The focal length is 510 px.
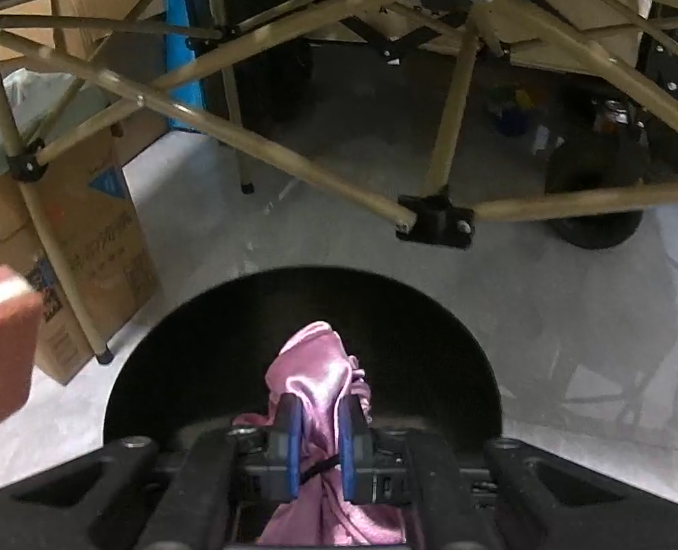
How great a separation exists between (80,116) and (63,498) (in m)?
0.551

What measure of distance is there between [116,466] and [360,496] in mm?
46

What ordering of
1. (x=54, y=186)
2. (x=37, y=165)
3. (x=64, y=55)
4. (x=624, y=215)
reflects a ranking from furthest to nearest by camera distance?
1. (x=624, y=215)
2. (x=54, y=186)
3. (x=37, y=165)
4. (x=64, y=55)

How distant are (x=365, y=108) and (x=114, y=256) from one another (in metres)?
0.743

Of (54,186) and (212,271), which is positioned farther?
(212,271)

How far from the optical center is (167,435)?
330 mm

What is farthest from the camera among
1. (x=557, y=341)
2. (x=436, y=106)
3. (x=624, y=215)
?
(x=436, y=106)

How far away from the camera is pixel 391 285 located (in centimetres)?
33.0

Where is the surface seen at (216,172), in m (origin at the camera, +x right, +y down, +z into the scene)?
(-0.245, -0.208, 0.996)

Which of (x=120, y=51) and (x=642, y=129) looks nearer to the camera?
(x=642, y=129)

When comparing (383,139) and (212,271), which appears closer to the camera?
(212,271)

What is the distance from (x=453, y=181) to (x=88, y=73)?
28.52 inches

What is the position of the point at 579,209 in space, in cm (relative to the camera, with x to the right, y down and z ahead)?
(14.2, -3.9, 27.7)

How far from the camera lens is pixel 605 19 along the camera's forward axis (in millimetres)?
596

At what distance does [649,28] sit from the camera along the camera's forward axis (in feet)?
1.607

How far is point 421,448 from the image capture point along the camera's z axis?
9.0 centimetres

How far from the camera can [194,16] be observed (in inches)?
34.40

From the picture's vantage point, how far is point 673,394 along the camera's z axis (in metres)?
0.553

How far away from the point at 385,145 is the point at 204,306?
0.779 metres

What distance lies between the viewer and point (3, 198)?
44.8 centimetres

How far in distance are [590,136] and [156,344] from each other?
27.26 inches

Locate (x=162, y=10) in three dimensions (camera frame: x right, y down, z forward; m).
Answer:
(-0.370, -0.566, 0.935)

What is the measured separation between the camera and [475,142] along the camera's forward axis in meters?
1.038
